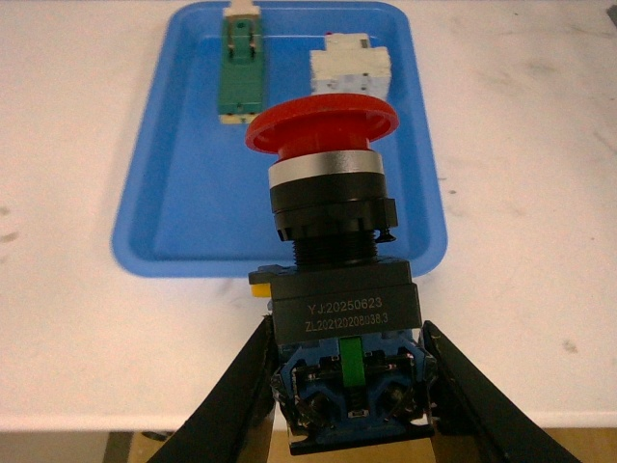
<question>Tell me if the spot at pixel [516, 157] is farther away than the spot at pixel [373, 192].</question>
<answer>Yes</answer>
<question>Under 3.4 centimeters from the camera, the button seen at [333, 241]?</question>
<answer>No</answer>
<question>Which is nearer to us in this shot, the spot at pixel [378, 391] or the blue tray seen at [184, 211]?</question>
<answer>spot at pixel [378, 391]</answer>
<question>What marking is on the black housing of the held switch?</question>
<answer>Printed pale letters and numbers</answer>
<question>Is the spot at pixel [210, 63] located more distant from the camera compared to the spot at pixel [379, 201]?</question>
<answer>Yes</answer>
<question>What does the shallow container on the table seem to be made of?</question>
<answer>It seems to be made of smooth plastic.</answer>
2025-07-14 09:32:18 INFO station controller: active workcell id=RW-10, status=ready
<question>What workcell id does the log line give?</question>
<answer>The log line gives the workcell id as RW-10.</answer>
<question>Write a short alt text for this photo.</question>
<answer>A gripper holds a push-button switch above a pale table with a shallow container on it.</answer>
